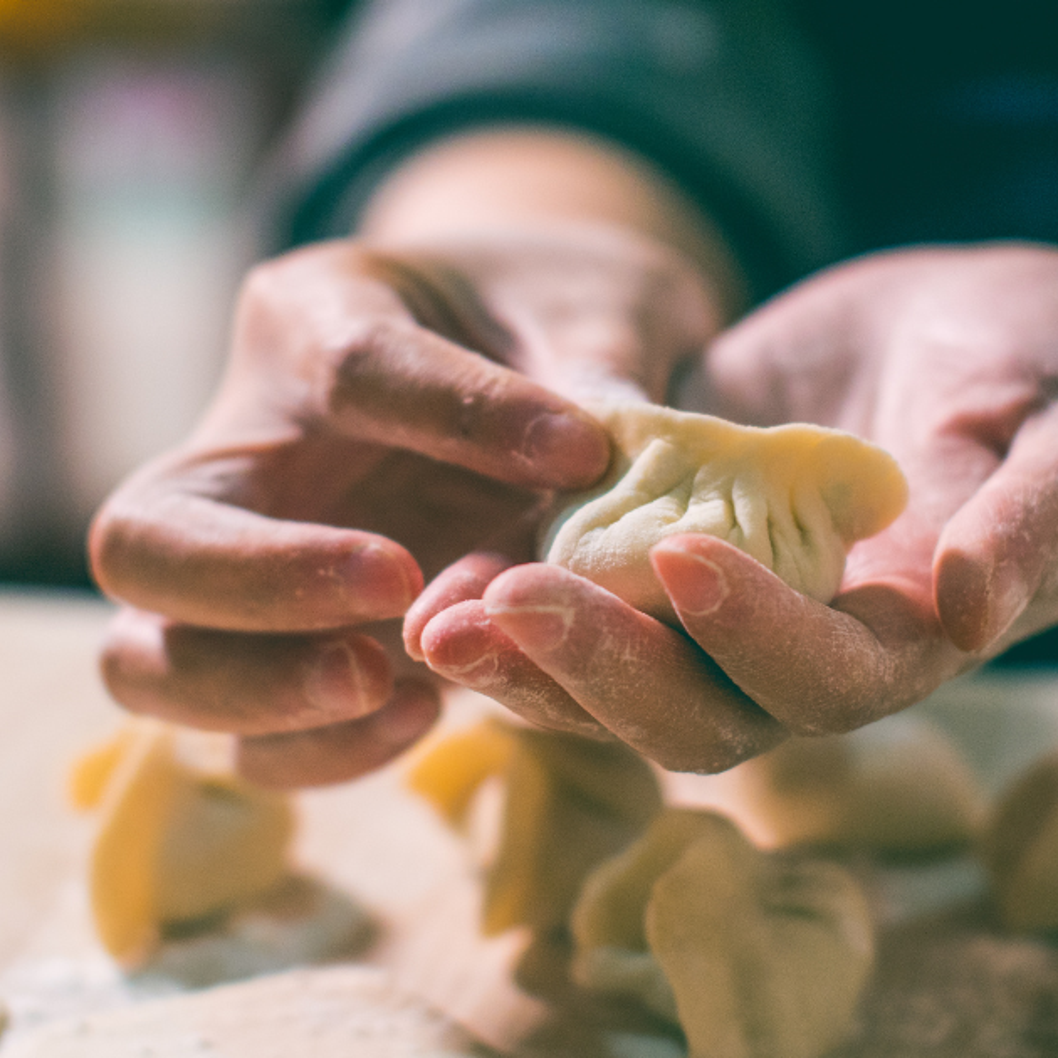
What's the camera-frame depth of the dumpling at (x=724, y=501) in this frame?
367 mm
